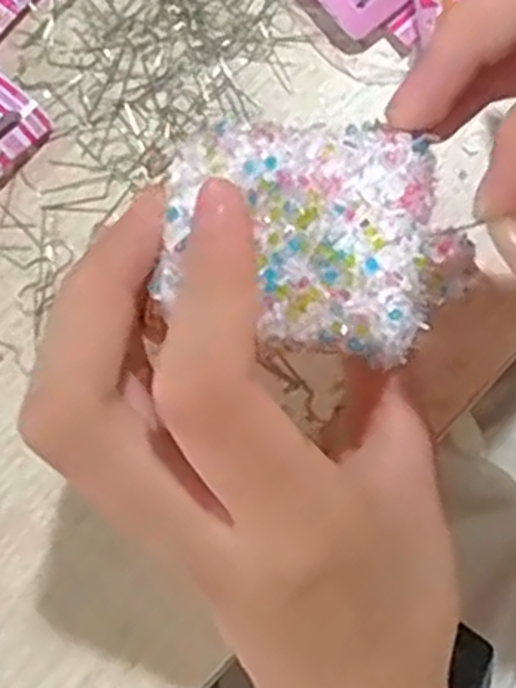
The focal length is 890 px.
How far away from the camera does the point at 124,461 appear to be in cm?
17.4

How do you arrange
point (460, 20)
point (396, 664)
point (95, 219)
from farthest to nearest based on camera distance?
point (95, 219) > point (396, 664) > point (460, 20)

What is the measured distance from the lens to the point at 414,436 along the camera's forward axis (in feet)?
0.720

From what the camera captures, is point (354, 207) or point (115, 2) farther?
point (115, 2)

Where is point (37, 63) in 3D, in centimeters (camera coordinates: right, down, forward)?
(-7.0, -9.0, 28.2)

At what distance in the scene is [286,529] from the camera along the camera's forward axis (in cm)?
17.5

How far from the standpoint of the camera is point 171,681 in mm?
255

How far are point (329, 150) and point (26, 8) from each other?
152 millimetres

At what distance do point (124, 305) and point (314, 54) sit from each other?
13.9 centimetres

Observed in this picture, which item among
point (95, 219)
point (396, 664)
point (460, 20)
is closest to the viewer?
point (460, 20)

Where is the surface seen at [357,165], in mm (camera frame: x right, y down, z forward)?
(20, -36, 179)

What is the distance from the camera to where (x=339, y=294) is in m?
0.177

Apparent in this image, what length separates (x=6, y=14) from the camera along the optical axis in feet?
0.925

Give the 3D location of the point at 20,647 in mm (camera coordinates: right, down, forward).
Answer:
(-65, 83, 257)

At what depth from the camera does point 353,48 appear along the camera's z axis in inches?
11.02

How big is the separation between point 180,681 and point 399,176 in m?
0.156

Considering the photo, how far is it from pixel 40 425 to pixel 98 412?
0.43 inches

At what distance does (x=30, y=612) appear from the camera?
25.7 cm

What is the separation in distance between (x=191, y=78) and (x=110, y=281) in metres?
0.124

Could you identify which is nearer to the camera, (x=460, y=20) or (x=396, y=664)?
(x=460, y=20)

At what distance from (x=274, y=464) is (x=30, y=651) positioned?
0.124m

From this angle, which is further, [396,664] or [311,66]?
[311,66]

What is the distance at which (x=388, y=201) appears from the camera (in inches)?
6.91
